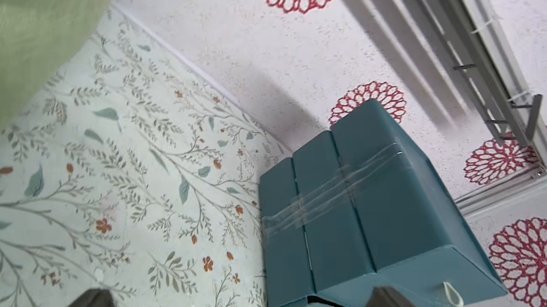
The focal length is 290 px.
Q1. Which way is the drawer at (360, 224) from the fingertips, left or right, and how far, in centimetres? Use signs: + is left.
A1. -12.6

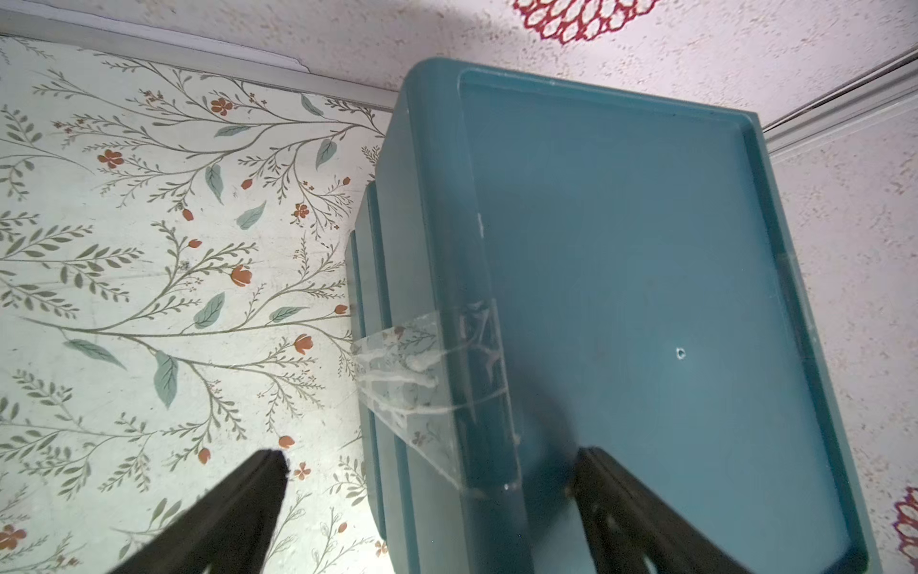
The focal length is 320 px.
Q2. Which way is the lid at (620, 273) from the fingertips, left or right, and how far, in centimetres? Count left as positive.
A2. -6.6

